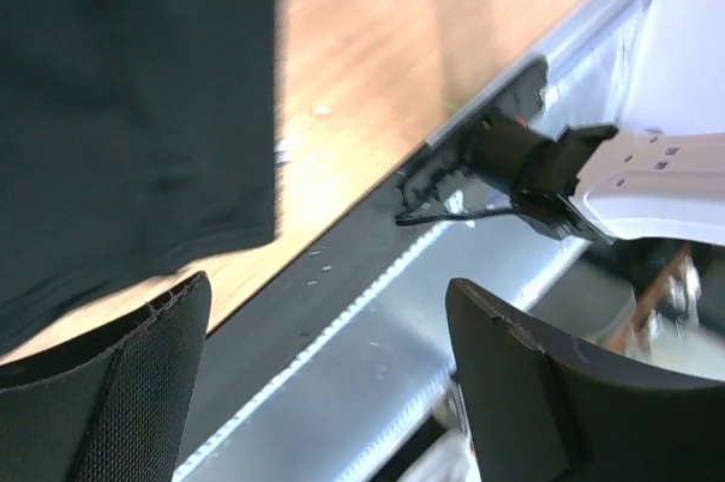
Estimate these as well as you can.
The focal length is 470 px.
**Question:** Relative to my fingertips, how far to the side is the black cloth seen at (115, 52)? Round it. Don't use digits.
**Answer:** Left by nine centimetres

**Question:** how much further forward from the jaw tips to the black cloth seen at (115, 52)
Round it. Don't use digits.
**Answer:** Eleven centimetres

